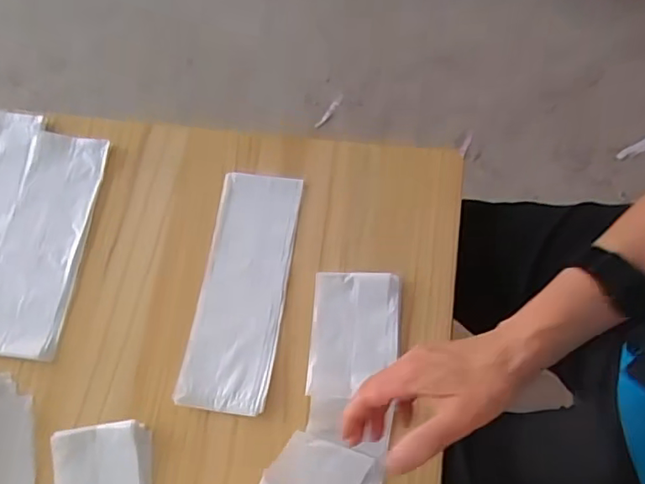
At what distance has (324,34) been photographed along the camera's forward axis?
43.56 inches

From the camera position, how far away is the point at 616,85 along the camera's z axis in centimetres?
113.3

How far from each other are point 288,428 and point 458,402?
0.208 m

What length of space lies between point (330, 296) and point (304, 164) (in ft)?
0.484

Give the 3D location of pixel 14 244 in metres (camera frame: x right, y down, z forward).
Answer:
(-0.321, 0.005, 0.579)

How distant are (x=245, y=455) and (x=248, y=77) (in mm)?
873

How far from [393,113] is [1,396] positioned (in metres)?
0.938

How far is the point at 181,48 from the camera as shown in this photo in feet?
3.647

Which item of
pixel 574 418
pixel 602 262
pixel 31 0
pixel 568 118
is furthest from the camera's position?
pixel 31 0

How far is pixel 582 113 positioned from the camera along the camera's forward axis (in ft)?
3.680

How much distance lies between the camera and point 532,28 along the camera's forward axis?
113.5 cm

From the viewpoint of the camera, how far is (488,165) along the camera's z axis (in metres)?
1.142

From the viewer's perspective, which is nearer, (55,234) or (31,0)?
(55,234)

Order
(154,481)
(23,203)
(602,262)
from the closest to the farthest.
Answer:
(602,262) → (154,481) → (23,203)

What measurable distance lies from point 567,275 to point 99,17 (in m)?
1.021

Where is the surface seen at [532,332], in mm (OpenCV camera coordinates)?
(134, 59, 346)

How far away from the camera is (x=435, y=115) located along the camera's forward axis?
121.4 cm

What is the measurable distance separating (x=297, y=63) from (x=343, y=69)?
94 mm

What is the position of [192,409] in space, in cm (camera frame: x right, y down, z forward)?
(-12.1, 15.7, 50.1)

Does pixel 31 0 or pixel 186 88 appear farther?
pixel 31 0

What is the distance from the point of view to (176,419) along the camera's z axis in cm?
49.8

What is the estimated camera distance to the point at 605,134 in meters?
1.111
